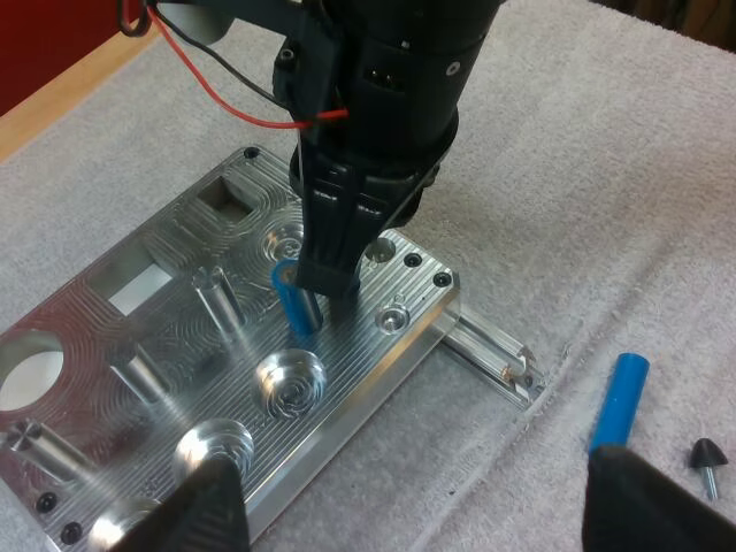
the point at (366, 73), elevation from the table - 23.2cm
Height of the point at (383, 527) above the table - 0.0cm
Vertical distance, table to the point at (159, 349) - 5.8cm
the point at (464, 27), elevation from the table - 24.5cm
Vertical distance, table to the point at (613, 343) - 0.0cm
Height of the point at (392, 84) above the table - 22.7cm
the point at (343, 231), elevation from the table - 18.9cm
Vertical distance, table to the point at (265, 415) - 5.7cm
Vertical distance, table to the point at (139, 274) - 3.6cm
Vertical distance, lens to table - 38.8cm
